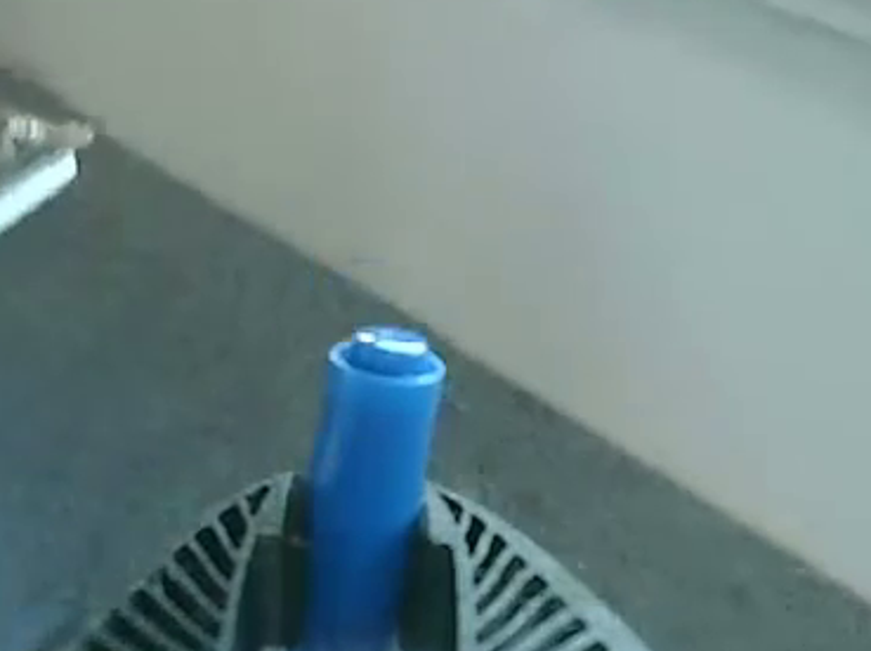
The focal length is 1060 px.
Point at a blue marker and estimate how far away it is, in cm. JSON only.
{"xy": [367, 487], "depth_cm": 11.8}
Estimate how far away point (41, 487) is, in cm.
45.0
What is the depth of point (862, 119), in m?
0.37
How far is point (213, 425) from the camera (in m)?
0.49
